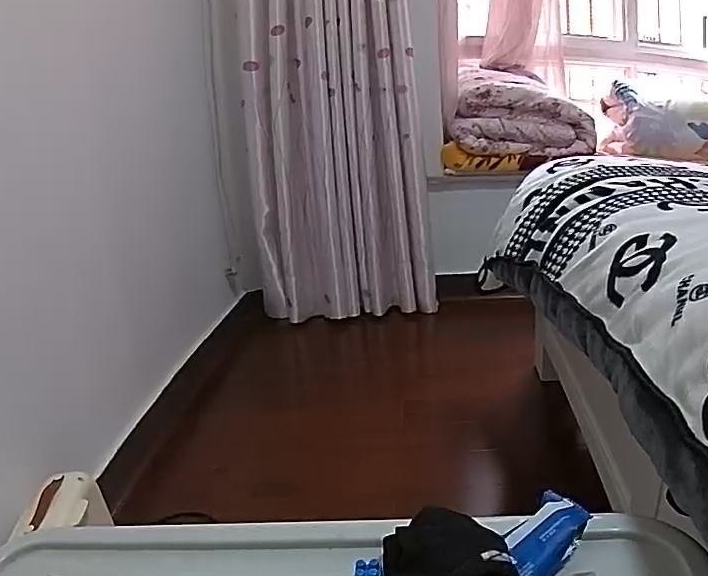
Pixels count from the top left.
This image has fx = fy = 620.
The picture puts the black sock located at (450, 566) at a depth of thirty-seven centimetres.
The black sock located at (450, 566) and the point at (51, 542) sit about thirty-eight centimetres from each other.
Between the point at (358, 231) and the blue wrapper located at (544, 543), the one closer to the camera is the blue wrapper located at (544, 543).
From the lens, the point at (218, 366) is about one hundred eighty-three centimetres away.
